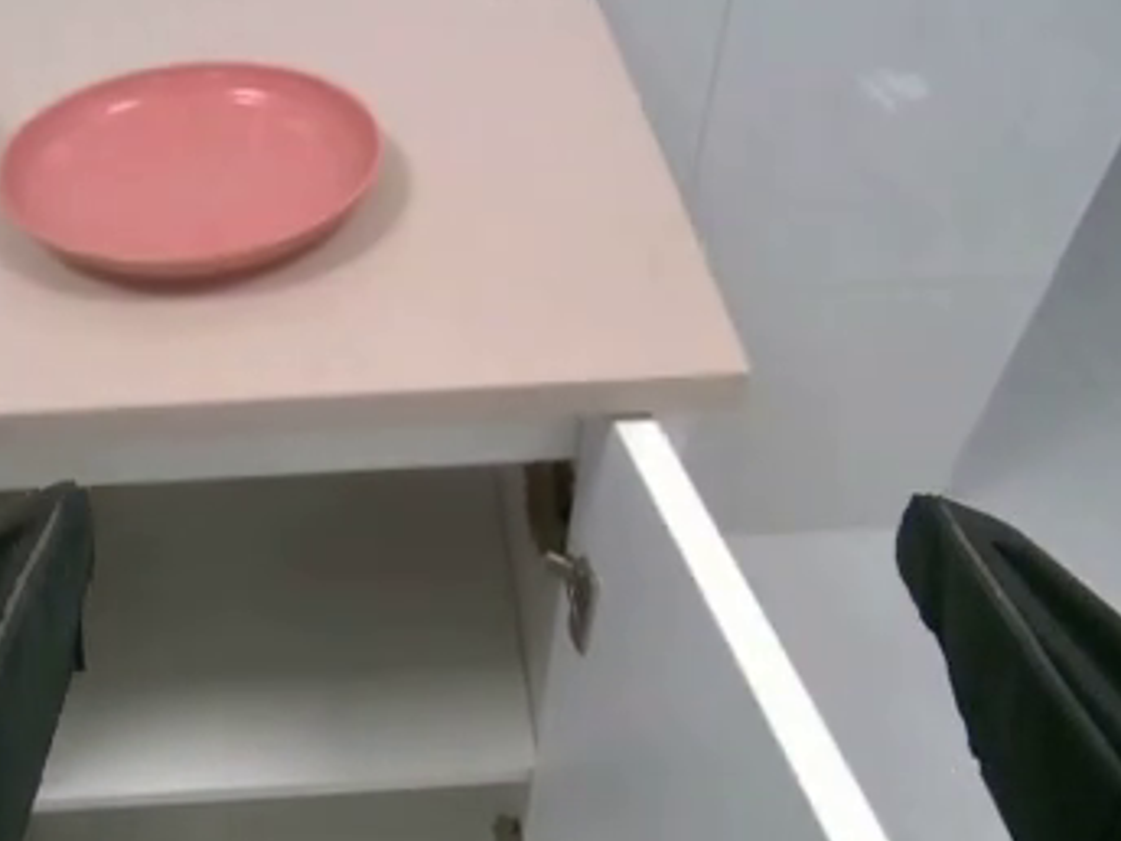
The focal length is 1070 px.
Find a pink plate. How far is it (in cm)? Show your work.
Position in the image: (193, 164)
Opposite edges: (1, 171), (376, 171)
Size in the image = 376 - 1 = 375 px
True size: about 16.7 cm
Distance from the camera = focal length * true size / size in the image = 1070 * 16.7 / 375 = 47.7 cm
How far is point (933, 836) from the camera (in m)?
1.074
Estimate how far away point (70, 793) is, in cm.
70.6
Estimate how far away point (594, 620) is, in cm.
50.0
